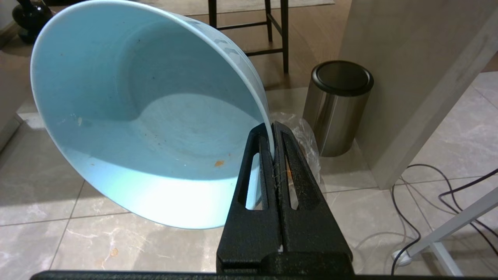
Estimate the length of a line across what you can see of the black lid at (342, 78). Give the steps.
Actual size ≈ 19.8 cm
Endpoints: (312, 78), (373, 78)
Size in the image = 373 - 312 = 61 px
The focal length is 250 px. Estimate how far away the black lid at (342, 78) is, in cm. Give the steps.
Distance = focal length × actual size / size in the image = 250 × 19.8 / 61 = 81.1 cm
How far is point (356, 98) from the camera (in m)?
0.78
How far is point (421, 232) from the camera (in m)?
0.79
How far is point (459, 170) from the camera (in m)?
0.93
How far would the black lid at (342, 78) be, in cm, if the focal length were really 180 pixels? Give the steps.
Distance = focal length × actual size / size in the image = 180 × 19.8 / 61 = 58.4 cm
